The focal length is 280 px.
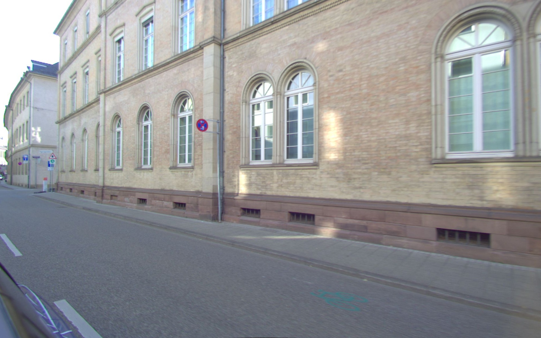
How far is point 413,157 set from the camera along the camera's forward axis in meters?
5.79

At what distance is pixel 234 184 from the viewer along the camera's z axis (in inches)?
360

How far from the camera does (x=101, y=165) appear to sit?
15.2 m

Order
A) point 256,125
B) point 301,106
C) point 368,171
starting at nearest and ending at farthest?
point 368,171 → point 301,106 → point 256,125

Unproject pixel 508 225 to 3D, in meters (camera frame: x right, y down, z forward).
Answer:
(4.10, 0.94, 4.76)

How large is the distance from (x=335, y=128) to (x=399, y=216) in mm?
2437

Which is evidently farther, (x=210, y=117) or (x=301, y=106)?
(x=210, y=117)

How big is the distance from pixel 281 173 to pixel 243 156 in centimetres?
164

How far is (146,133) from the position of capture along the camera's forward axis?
12900 millimetres

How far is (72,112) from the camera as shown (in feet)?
70.5

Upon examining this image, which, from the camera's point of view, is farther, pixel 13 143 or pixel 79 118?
pixel 13 143

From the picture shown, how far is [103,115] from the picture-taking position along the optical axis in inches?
596

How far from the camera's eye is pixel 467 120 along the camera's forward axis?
5.78 m

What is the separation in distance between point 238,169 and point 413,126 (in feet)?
17.0

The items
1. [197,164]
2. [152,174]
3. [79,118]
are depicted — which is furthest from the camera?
[79,118]

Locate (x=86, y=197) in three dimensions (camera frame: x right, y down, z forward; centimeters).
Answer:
(-1127, 176, 1766)

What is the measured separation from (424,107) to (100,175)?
51.0 ft

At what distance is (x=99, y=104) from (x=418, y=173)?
52.4ft

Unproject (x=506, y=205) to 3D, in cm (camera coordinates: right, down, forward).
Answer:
(414, 63, 485)

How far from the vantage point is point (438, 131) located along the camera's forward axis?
5.51 m

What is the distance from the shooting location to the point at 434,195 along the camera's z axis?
5537mm

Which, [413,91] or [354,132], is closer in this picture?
[413,91]

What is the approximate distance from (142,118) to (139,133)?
687mm
